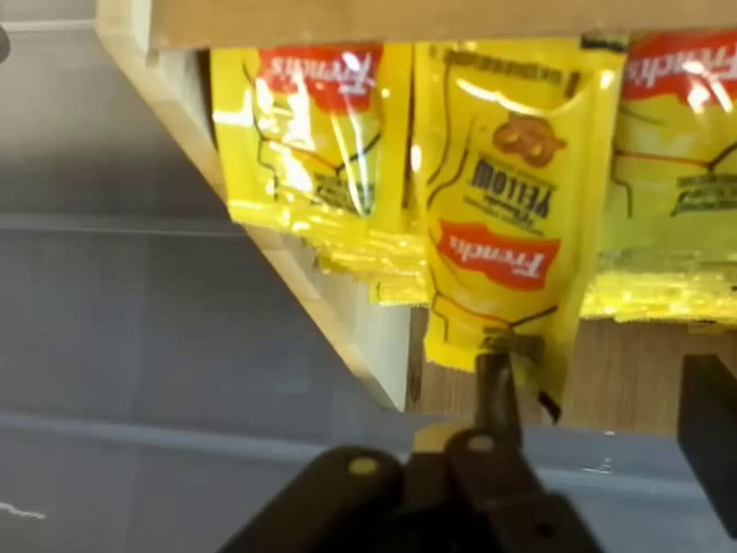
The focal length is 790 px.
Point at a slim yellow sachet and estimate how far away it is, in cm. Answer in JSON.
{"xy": [698, 201], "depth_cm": 14.6}
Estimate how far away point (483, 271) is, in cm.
15.4
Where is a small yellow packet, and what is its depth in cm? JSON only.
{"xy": [512, 96], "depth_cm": 13.2}
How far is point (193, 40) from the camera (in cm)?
13.7
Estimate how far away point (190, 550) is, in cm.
37.5
